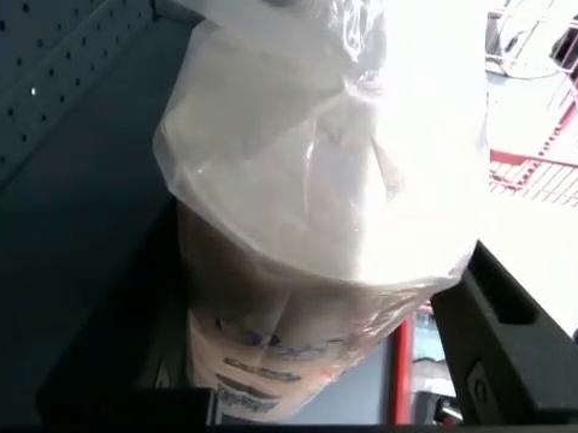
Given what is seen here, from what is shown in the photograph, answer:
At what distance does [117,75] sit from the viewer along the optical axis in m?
0.358

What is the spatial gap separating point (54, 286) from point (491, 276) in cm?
24.7

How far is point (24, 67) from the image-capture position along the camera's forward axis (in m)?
0.280

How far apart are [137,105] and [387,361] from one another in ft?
0.923

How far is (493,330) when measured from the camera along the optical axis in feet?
0.264

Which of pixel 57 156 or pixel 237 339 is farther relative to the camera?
pixel 57 156

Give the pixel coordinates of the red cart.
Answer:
(571, 156)

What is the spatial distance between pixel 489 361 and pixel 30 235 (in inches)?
11.11

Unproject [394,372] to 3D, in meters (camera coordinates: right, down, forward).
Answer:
(0.064, 0.094, 0.237)

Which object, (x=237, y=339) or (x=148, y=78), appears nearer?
(x=237, y=339)

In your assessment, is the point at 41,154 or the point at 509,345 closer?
the point at 509,345

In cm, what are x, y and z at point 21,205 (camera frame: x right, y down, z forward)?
(-19.0, -0.8, 27.5)

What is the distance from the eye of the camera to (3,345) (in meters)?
0.218

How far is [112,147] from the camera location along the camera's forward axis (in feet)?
1.015

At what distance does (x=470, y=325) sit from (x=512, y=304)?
1.0 cm

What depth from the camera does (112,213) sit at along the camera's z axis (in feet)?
0.911

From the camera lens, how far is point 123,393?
0.212 ft

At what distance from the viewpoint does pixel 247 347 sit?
98 mm
